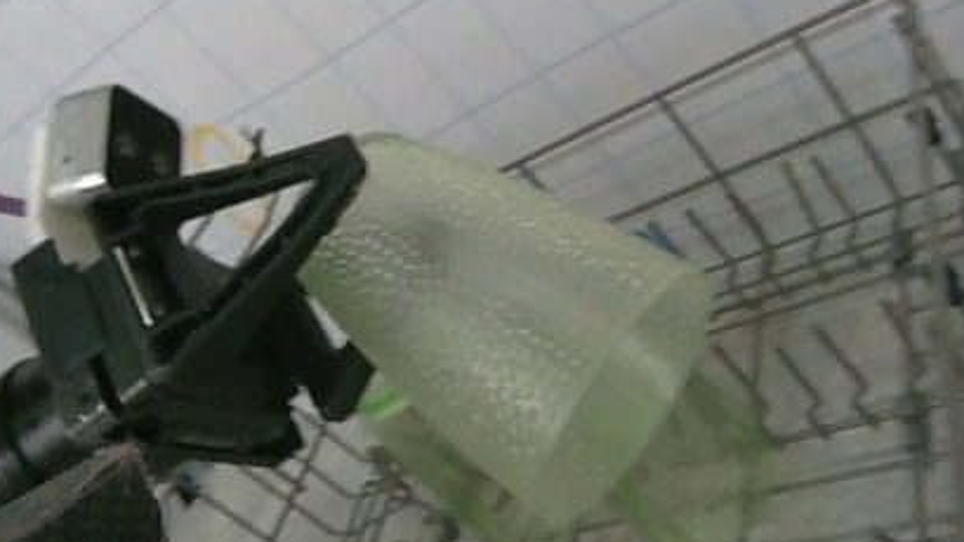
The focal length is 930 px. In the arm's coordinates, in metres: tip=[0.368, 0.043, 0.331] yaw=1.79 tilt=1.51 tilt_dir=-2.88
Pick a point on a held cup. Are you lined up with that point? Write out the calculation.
Held cup: at (514, 349)
Going straight down, the gripper lands: below the picture
Offset right in the picture ~ -0.064 m
Offset up in the picture ~ 0.113 m
Picture right, in the arm's axes = (cos(yaw), sin(yaw)) = (cos(1.79), sin(1.79)) = (-0.217, 0.976)
Picture up, in the arm's axes = (-sin(yaw), cos(yaw)) = (-0.976, -0.217)
Move = offset right * picture right + offset up * picture up = -0.064 * (-0.217, 0.976) + 0.113 * (-0.976, -0.217) = (-0.096, -0.087) m
New position = tip + move = (0.368, 0.043) + (-0.096, -0.087) = (0.272, -0.044) m
Length of the move = sqrt((-0.096)**2 + (-0.087)**2) = 0.130 m
Lined up (within 0.02 m)? 0.130 >= 0.02, so no
